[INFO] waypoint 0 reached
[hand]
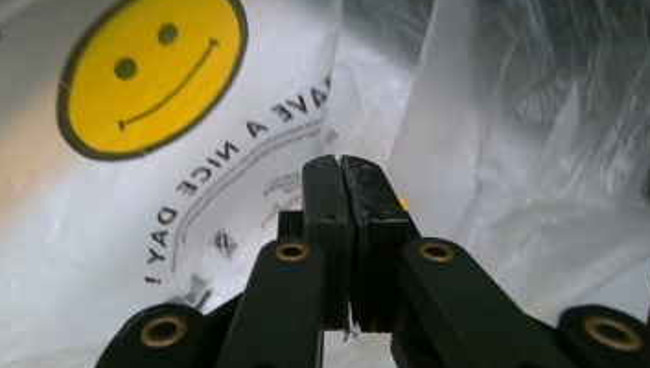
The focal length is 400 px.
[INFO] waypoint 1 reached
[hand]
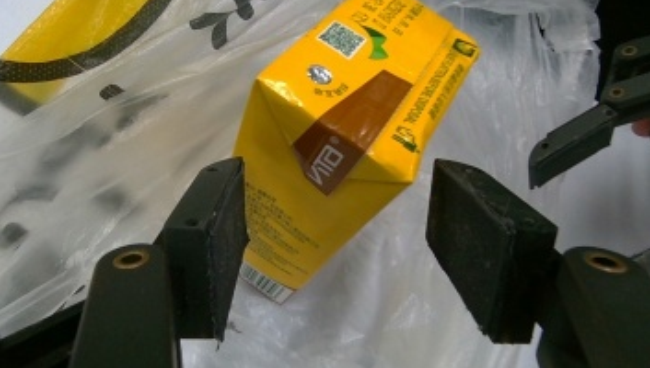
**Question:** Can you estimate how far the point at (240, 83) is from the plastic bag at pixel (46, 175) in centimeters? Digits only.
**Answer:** 7.9

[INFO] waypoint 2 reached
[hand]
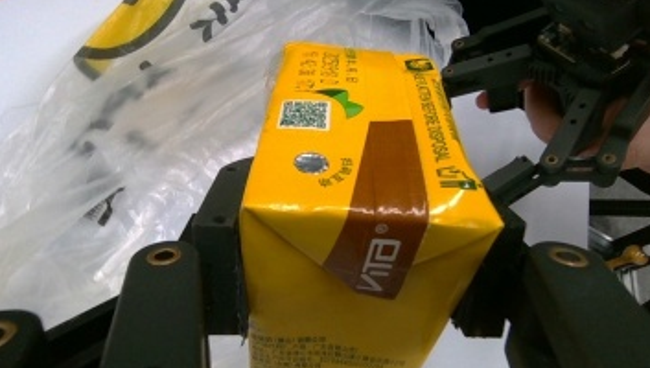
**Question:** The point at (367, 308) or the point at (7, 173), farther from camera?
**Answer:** point at (7, 173)

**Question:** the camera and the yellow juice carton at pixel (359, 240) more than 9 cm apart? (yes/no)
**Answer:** No.

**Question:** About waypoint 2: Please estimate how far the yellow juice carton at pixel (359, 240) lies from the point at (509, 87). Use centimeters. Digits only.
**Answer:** 22.0

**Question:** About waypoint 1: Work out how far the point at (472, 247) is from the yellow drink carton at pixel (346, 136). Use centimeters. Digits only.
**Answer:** 3.4

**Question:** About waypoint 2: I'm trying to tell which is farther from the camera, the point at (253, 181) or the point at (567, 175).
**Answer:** point at (567, 175)

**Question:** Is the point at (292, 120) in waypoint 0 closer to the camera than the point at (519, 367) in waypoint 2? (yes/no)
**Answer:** No.

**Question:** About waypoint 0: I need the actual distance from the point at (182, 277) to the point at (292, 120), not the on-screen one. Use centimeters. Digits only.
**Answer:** 14.1

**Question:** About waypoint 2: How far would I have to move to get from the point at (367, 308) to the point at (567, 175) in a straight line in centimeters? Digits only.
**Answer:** 16.9

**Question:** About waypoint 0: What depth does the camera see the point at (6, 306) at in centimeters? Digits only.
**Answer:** 27.1

